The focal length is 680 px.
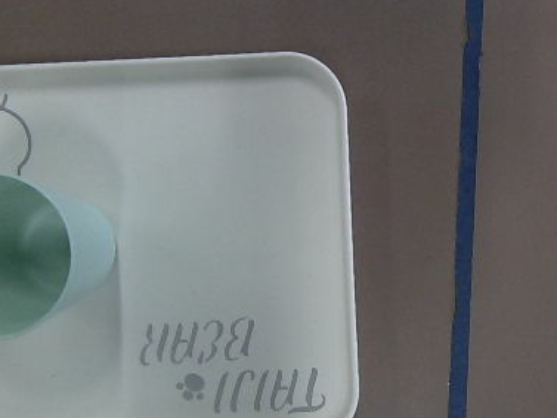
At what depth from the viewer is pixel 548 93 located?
0.378 metres

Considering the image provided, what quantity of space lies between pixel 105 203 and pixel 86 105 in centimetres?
5.7

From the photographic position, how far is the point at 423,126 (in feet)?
1.265

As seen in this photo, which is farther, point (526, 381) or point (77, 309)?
point (77, 309)

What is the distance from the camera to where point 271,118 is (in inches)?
15.50

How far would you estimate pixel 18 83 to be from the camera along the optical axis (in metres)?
0.411

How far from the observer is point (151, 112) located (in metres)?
0.402

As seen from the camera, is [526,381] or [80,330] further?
[80,330]

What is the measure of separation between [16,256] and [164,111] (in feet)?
0.381

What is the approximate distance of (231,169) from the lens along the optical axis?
0.396 metres

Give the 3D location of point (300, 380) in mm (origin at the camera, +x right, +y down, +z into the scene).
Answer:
(13, 97, 389)

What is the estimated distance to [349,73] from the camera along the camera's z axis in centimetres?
39.1

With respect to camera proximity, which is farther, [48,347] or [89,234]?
[48,347]

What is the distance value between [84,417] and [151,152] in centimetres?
15.5

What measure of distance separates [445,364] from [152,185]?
0.196 meters

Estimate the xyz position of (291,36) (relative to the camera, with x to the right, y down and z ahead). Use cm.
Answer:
(0.8, -10.0, 39.5)

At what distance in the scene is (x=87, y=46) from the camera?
0.409 m

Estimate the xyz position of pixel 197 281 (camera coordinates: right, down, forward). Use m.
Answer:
(-0.046, 0.041, 0.398)

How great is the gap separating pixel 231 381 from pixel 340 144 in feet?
0.489

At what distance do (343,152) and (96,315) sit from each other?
0.169m

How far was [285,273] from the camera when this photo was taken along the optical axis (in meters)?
0.391
